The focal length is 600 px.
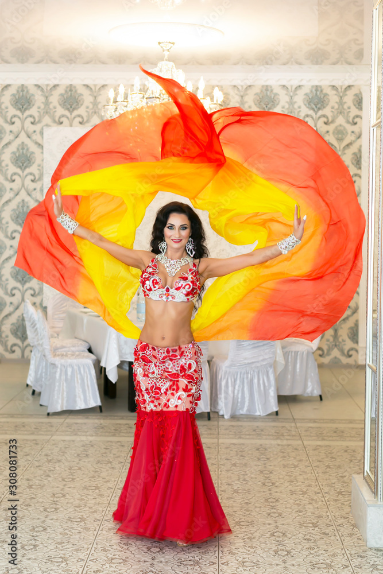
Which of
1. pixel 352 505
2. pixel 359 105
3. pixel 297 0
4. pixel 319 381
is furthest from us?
pixel 359 105

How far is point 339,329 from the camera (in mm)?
7648

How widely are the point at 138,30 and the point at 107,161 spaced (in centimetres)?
304

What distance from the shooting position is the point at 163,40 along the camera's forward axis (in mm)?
5910

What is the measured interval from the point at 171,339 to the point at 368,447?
1.31 meters

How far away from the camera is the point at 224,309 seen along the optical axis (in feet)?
11.3

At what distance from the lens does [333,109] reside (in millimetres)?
7504

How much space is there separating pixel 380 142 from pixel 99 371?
13.1ft

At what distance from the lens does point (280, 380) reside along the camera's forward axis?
6.13 metres

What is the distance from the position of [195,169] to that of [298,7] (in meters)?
2.88

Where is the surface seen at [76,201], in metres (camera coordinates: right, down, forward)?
(-0.65, -0.48, 3.38)

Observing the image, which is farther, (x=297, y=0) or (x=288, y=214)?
(x=297, y=0)

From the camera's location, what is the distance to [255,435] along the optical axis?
5.03 meters

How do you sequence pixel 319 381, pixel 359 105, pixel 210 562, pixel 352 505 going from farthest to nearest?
pixel 359 105
pixel 319 381
pixel 352 505
pixel 210 562

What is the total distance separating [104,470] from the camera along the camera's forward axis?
4.20 metres

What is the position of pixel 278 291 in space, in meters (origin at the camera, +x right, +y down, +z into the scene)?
(0.49, 0.02, 3.41)

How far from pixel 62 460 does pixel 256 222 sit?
2.34 metres

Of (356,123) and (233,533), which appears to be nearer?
(233,533)

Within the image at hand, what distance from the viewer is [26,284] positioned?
7715mm

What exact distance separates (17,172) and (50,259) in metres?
4.66

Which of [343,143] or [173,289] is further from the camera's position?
[343,143]

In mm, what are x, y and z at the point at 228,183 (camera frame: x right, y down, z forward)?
(198, -547, 3182)

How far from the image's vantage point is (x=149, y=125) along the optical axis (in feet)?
10.5
